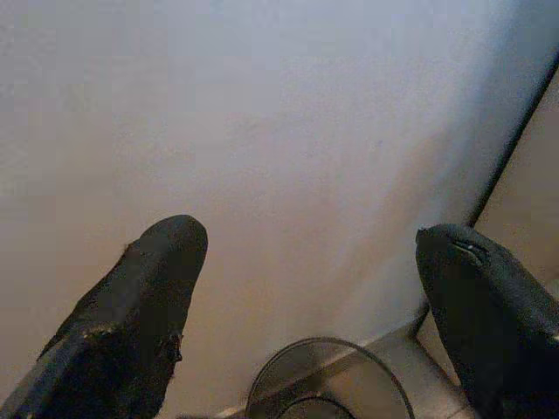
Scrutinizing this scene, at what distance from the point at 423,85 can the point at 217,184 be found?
0.786 ft

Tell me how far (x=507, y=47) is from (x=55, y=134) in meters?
0.453

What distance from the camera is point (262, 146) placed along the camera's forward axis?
1.071 feet

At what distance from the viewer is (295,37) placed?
27.2cm

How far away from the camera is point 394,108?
0.376 metres

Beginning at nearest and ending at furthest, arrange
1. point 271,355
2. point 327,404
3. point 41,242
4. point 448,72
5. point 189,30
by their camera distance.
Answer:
point 189,30, point 41,242, point 448,72, point 271,355, point 327,404

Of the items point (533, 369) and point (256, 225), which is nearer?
point (533, 369)

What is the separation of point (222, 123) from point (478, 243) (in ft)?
0.801

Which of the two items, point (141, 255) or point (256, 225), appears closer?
point (141, 255)

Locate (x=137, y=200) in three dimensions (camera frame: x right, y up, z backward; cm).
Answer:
(-12.2, 0.7, -29.8)

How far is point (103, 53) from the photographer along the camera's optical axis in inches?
8.66

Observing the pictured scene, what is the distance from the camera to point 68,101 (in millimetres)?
228

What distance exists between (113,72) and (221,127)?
89 millimetres

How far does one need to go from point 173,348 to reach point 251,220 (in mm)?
307

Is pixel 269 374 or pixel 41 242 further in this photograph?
pixel 269 374

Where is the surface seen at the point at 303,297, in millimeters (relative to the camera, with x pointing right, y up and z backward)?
(32, -135, -546)

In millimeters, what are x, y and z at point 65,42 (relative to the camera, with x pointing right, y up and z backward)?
(-128, 98, -208)

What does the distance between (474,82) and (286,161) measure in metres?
0.246

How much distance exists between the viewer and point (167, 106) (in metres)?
0.259

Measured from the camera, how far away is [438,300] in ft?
0.297

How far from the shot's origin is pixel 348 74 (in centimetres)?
32.0

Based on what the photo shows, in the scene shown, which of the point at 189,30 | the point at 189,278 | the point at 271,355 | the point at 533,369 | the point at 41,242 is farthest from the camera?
the point at 271,355

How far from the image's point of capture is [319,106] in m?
0.327
